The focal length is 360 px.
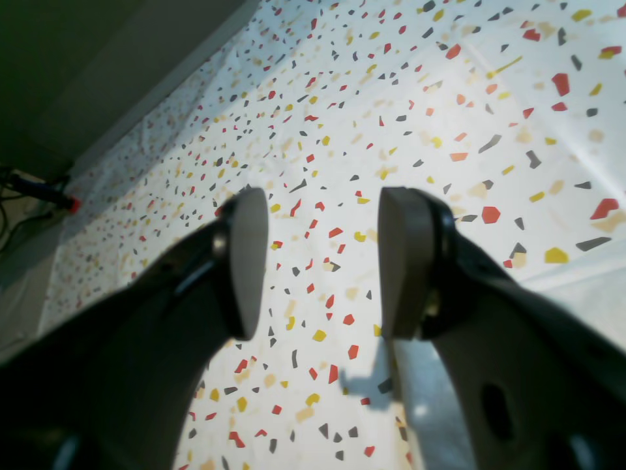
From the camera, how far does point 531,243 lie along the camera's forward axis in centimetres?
22.3

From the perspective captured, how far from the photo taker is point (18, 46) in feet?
1.991

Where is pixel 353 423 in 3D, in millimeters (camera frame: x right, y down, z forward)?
(29, 136, 252)

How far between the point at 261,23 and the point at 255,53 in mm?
66

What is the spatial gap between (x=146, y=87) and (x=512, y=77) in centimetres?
66.5

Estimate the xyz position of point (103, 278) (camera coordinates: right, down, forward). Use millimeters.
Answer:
(-321, 67, 559)

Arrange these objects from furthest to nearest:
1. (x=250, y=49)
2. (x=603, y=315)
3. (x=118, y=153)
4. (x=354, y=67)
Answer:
(x=118, y=153)
(x=250, y=49)
(x=354, y=67)
(x=603, y=315)

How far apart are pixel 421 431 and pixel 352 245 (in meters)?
0.150

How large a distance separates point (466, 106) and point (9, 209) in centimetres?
117.4

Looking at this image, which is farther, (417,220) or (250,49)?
(250,49)

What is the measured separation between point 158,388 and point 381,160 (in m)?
0.290

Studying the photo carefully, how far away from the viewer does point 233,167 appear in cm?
46.7

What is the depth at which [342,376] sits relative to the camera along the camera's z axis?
271mm

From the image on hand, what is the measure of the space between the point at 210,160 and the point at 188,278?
0.456 m

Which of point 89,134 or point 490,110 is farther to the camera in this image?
point 89,134

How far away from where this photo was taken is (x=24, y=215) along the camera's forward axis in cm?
89.7

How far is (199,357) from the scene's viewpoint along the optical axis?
3.41 inches

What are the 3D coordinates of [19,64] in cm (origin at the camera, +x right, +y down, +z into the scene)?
(-50.1, -29.2, 62.9)

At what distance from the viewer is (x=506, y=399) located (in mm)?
66

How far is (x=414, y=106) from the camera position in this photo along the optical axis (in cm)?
32.6

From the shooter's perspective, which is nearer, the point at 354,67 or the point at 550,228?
the point at 550,228

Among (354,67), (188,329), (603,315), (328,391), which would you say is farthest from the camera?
(354,67)

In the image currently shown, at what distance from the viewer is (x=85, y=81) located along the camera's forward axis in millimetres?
673
